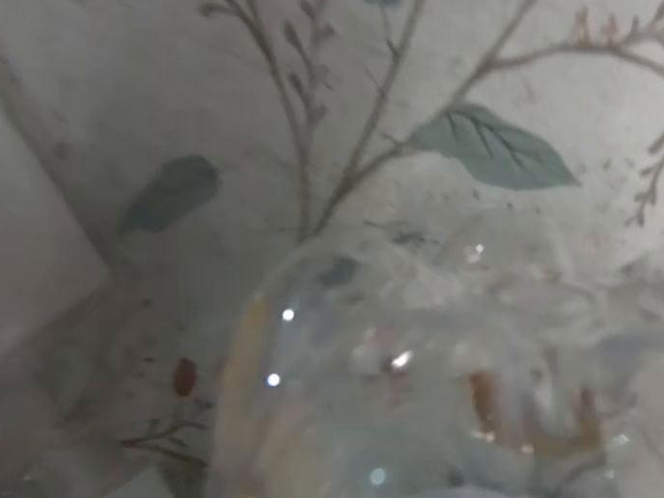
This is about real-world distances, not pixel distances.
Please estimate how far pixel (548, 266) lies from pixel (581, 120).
26 mm.
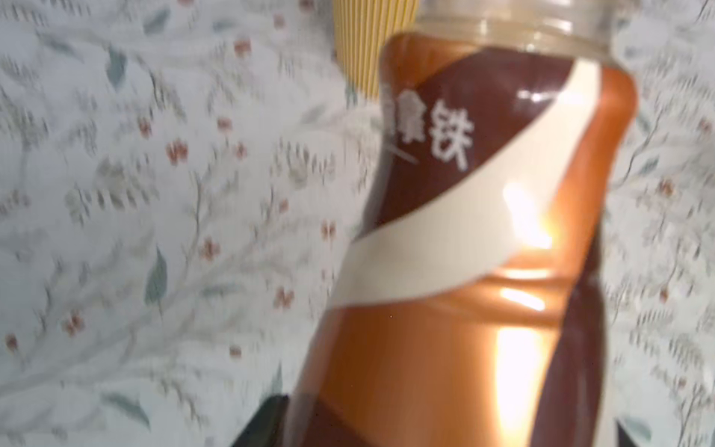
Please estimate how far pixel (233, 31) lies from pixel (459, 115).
429 mm.
